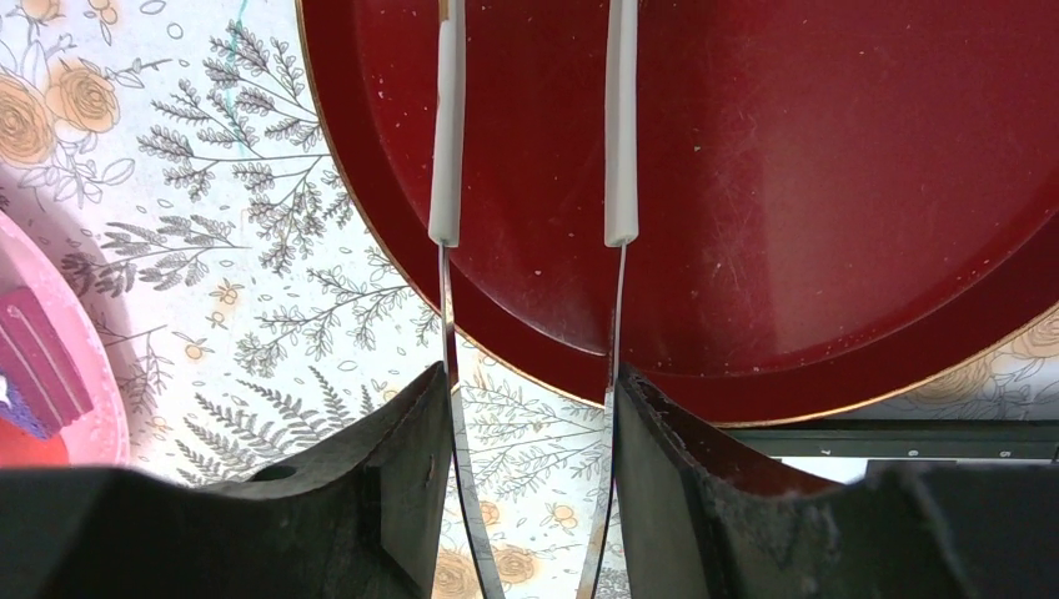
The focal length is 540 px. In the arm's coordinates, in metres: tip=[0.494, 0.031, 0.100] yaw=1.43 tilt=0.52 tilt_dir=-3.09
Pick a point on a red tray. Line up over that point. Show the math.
Red tray: at (843, 252)
Going straight down, the gripper lands at: (557, 274)
Offset right in the picture ≈ 0.114 m
Offset up in the picture ≈ 0.012 m
Picture right, in the arm's axes = (cos(yaw), sin(yaw)) = (cos(1.43), sin(1.43)) = (0.140, 0.990)
Picture up, in the arm's axes = (-sin(yaw), cos(yaw)) = (-0.990, 0.140)
Move = offset right × picture right + offset up × picture up = 0.114 × (0.140, 0.990) + 0.012 × (-0.990, 0.140) = (0.004, 0.115) m
Goal = tip + move = (0.494, 0.031) + (0.004, 0.115) = (0.498, 0.146) m
Distance to move = √(0.004² + 0.115²) = 0.115 m
Lined up already (within 0.02 m)? 0.115 ≥ 0.02, so no
